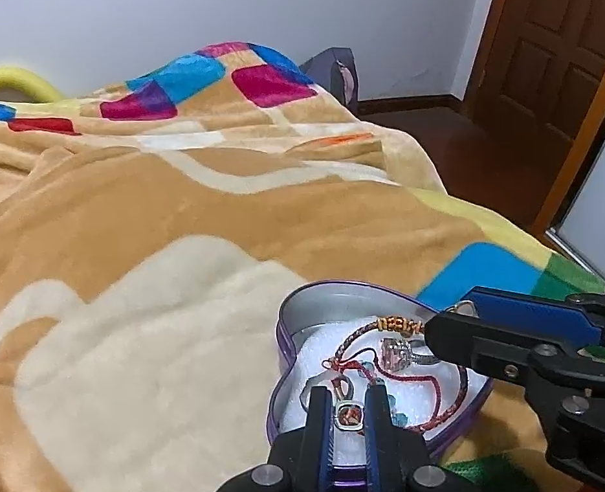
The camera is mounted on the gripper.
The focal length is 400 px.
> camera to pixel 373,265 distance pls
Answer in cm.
Pixel 373,265 sits about 24.2 centimetres away.
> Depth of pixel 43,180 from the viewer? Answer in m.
Close to 0.251 metres.
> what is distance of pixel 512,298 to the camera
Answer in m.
Pixel 512,298 sits about 0.139 metres away.
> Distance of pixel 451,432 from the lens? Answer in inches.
Somewhere near 5.1 inches.
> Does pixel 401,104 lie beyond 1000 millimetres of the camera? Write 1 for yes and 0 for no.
1
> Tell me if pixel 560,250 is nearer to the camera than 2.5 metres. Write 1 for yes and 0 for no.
1
